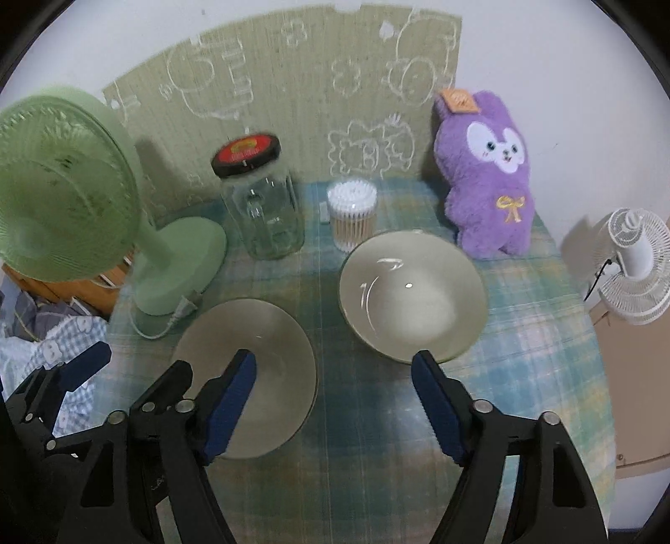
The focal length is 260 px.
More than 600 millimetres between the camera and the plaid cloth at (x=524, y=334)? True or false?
False
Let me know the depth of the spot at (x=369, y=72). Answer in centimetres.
22.9 centimetres
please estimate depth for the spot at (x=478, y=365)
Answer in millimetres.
218 millimetres
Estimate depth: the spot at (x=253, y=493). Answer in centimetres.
17.1 centimetres
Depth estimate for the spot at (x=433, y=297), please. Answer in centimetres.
23.2 centimetres
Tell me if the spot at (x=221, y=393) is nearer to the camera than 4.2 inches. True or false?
True
